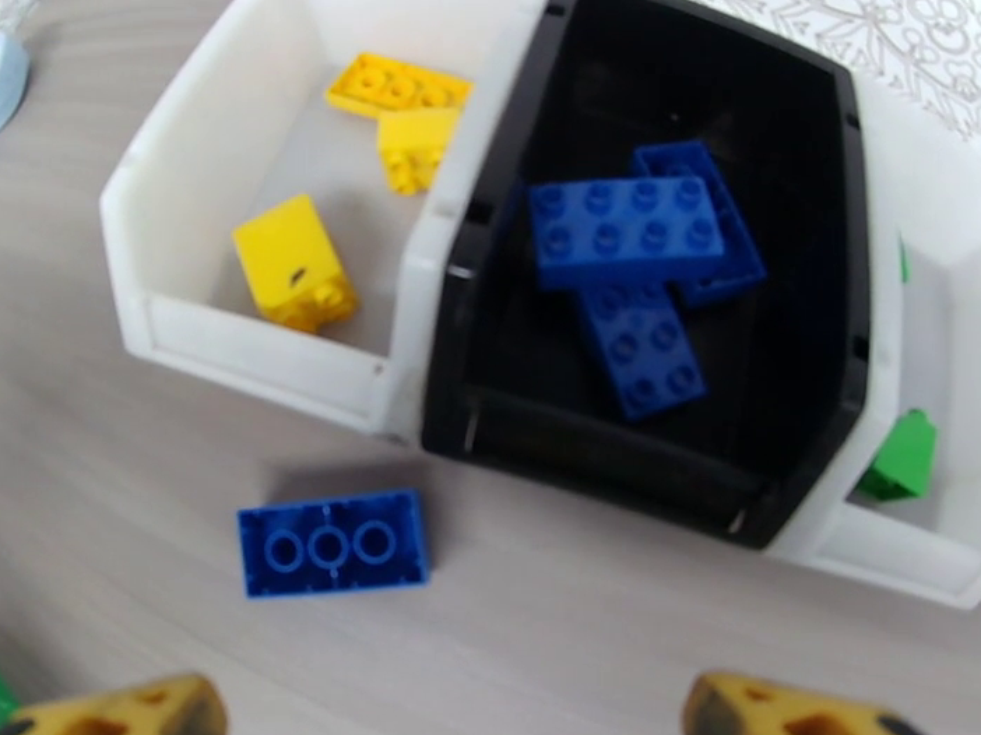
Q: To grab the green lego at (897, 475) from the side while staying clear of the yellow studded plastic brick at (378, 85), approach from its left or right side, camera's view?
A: Right.
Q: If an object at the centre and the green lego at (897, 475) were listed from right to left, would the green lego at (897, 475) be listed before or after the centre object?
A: Before.
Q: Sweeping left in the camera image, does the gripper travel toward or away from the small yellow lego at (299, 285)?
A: Toward.
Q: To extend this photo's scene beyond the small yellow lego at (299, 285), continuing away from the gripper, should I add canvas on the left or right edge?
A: Left.
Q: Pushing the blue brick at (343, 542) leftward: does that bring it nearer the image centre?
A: No.
